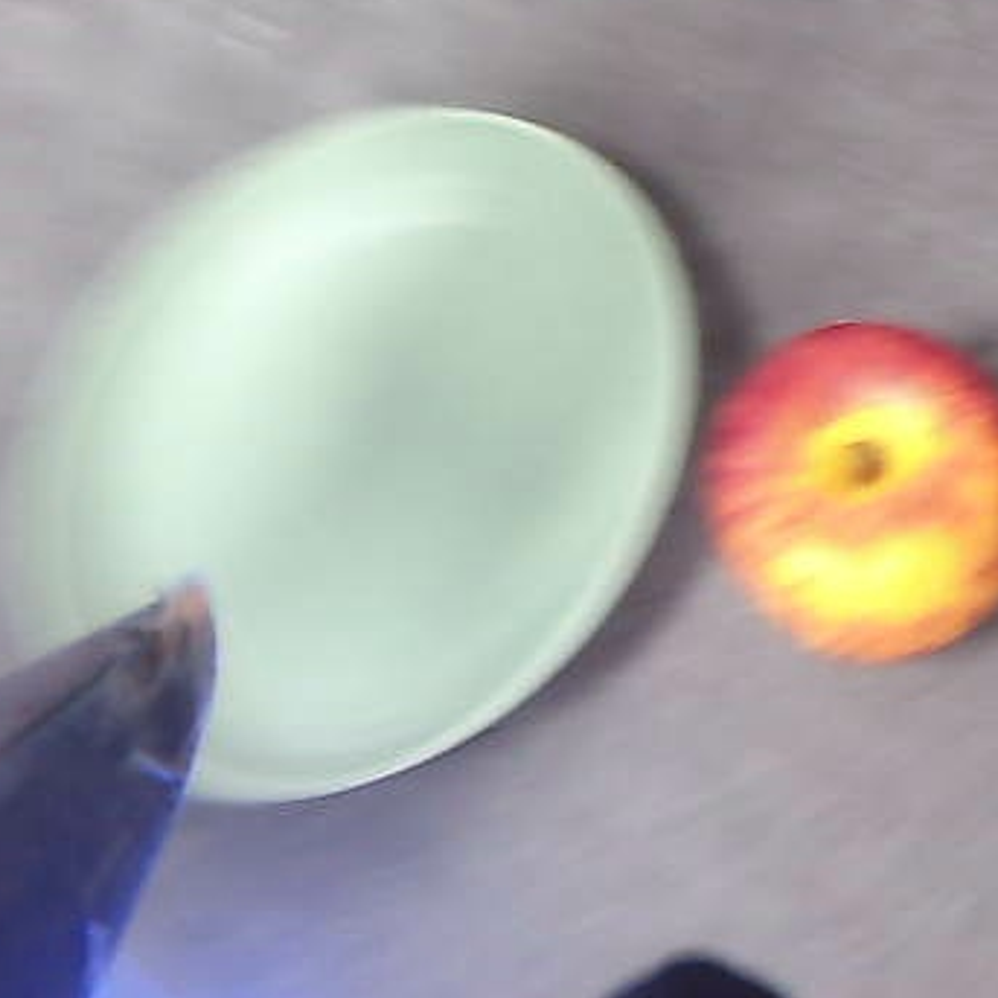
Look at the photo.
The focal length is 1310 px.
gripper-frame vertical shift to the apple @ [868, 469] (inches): 2 down
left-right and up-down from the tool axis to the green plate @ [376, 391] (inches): 3 to the left / 3 down
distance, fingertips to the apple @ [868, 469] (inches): 6
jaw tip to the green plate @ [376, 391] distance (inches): 11
